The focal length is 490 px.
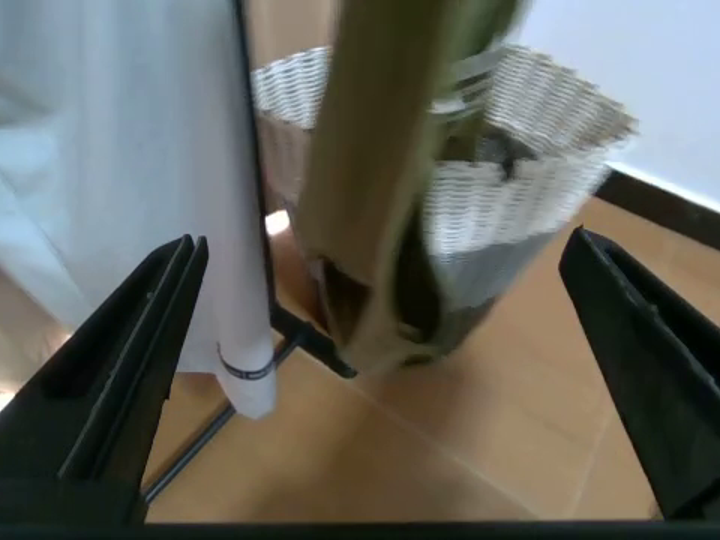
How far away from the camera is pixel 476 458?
2.666 feet

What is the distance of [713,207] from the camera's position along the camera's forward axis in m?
1.14

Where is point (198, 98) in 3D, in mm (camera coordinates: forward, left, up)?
(354, 119, 127)

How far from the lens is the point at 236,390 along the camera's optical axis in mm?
565

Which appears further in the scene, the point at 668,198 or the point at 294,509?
the point at 668,198

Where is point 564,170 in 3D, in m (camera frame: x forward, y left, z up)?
(0.620, -0.258, 0.127)

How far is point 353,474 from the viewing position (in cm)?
77.9

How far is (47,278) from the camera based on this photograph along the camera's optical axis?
46.1 cm

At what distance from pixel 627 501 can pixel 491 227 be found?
52.0 centimetres

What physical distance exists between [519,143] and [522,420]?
49.0 centimetres

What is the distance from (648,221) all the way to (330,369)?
35.08 inches

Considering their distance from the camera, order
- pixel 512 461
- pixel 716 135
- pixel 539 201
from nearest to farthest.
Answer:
pixel 539 201 → pixel 512 461 → pixel 716 135

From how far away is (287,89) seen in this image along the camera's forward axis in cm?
74.9

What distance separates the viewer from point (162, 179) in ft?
1.32

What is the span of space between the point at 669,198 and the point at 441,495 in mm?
905

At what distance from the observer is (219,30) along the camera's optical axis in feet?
1.07

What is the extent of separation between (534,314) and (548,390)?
0.608 ft

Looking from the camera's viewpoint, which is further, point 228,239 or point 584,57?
point 584,57

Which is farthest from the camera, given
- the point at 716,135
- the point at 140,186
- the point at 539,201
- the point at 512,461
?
the point at 716,135

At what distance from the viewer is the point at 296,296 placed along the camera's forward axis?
0.94 metres

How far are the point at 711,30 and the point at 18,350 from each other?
1.35 meters

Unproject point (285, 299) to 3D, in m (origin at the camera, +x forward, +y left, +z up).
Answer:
(0.944, 0.145, -0.055)

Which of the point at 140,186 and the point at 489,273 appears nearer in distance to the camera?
the point at 140,186
